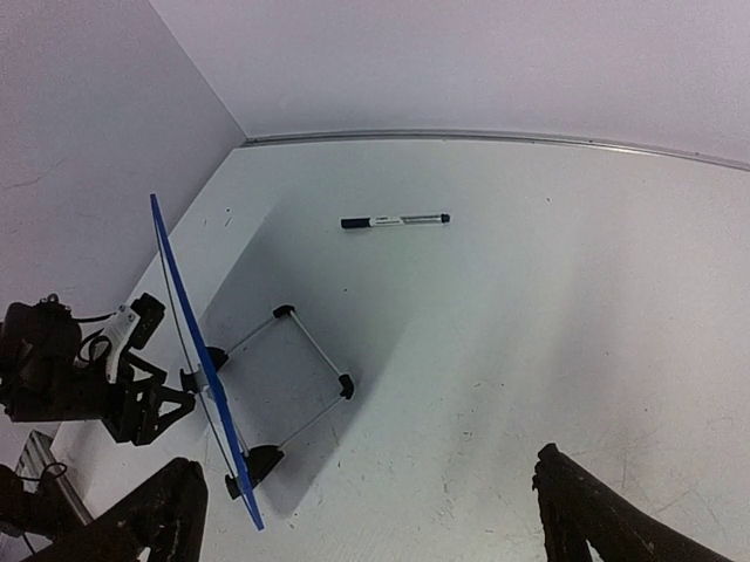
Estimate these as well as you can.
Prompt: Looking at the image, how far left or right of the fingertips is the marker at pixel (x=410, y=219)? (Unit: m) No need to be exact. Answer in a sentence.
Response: Compared with the fingertips, the marker at pixel (x=410, y=219) sits off to the side by 0.05 m right.

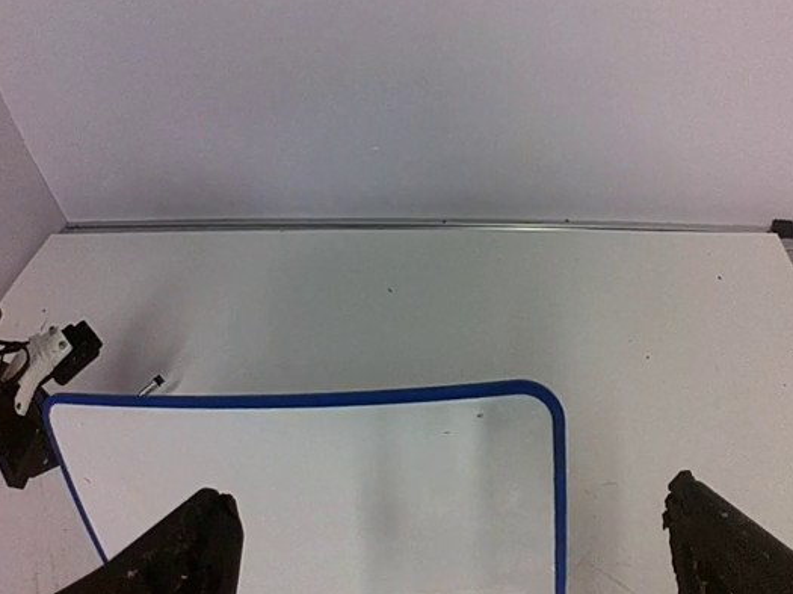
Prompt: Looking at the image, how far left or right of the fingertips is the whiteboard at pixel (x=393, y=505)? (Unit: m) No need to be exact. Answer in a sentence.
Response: Compared with the fingertips, the whiteboard at pixel (x=393, y=505) sits off to the side by 0.03 m left.

